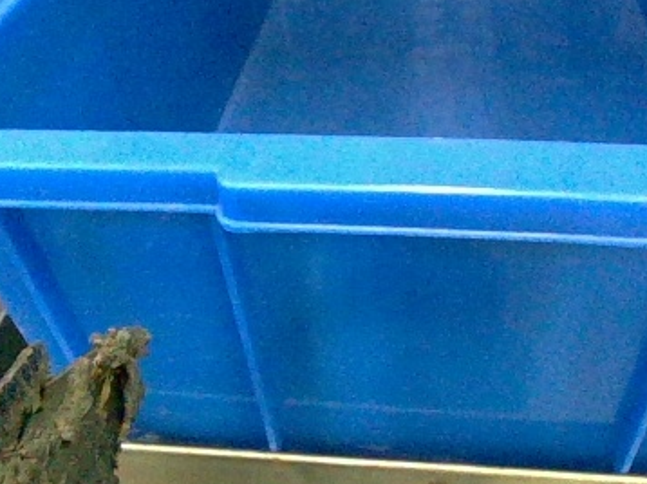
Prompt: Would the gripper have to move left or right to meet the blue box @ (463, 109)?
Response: right

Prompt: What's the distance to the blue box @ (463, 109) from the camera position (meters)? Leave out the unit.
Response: 0.496

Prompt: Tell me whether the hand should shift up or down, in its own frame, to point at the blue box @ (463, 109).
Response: down

